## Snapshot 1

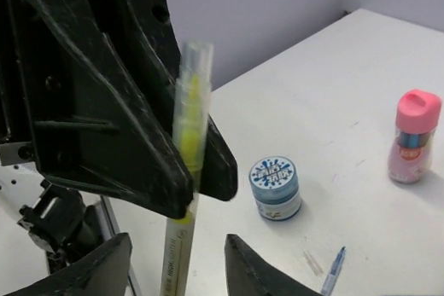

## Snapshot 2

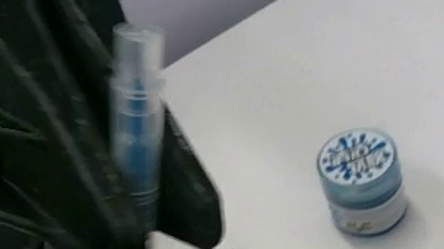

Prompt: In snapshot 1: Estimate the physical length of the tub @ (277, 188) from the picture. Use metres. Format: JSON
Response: {"estimate_m": 0.090}

